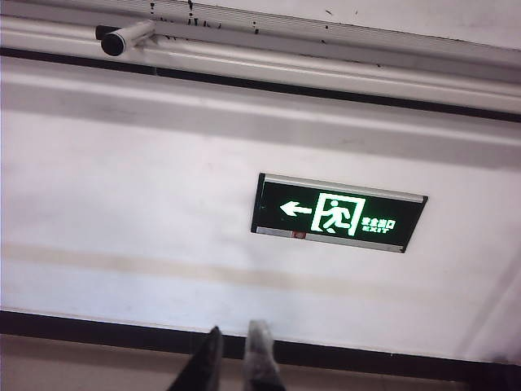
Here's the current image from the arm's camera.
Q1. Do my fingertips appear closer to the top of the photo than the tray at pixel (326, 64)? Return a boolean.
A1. false

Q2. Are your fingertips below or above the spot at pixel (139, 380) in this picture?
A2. above

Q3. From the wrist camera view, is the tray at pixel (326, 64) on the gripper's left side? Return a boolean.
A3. false

